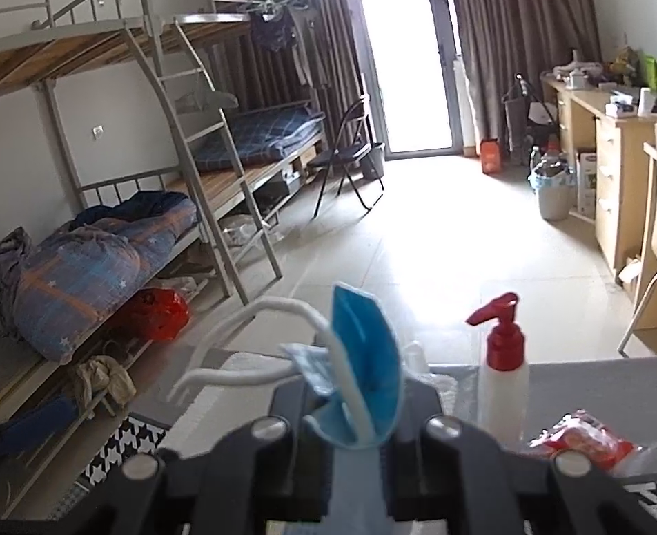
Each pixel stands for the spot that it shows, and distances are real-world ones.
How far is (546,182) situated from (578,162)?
0.790 ft

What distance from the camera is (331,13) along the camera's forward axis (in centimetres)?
321.3

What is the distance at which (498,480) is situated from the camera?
0.066 meters

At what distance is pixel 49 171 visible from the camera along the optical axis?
7.015 feet

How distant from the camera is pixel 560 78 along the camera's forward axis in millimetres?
2366

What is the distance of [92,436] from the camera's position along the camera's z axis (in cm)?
146.0

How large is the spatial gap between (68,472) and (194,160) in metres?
2.428

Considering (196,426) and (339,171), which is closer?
(196,426)

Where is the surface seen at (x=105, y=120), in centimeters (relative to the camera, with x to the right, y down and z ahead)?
(-158.3, -99.3, 254.1)

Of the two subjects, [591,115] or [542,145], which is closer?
[591,115]

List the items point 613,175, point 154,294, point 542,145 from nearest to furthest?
point 613,175 → point 154,294 → point 542,145

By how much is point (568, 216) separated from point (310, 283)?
158.9 centimetres

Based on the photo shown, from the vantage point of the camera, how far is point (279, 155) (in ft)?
10.006

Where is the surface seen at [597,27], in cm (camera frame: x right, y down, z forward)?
(218.3, -193.0, 251.2)

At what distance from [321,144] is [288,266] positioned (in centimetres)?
161.9

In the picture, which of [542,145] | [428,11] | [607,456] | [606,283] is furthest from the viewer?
[428,11]

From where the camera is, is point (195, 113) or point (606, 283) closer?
point (606, 283)

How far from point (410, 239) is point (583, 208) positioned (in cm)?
106.7

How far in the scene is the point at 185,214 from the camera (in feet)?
6.276

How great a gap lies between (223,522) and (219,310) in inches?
85.60

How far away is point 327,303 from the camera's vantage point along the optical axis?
205.4cm

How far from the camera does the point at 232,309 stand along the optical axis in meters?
2.147

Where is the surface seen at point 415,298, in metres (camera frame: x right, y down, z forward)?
(0.401, 0.148, 1.939)
